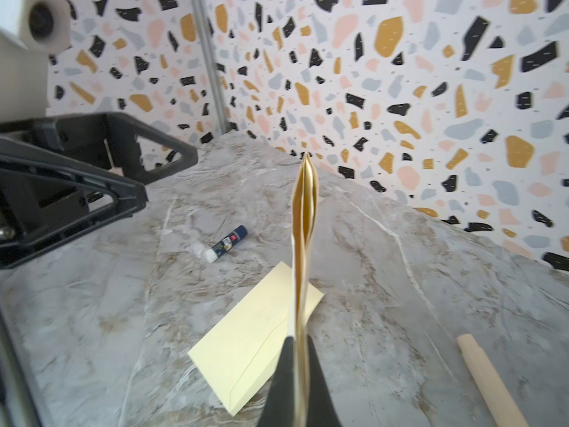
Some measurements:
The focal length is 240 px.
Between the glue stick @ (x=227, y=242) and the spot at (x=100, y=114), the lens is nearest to the spot at (x=100, y=114).
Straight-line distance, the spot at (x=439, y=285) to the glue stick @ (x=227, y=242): 432 millimetres.
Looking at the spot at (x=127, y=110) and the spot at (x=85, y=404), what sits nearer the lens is the spot at (x=85, y=404).
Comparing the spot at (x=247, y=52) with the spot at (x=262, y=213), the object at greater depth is the spot at (x=247, y=52).
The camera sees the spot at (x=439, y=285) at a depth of 447 millimetres.
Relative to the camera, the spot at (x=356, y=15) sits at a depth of 488 millimetres.
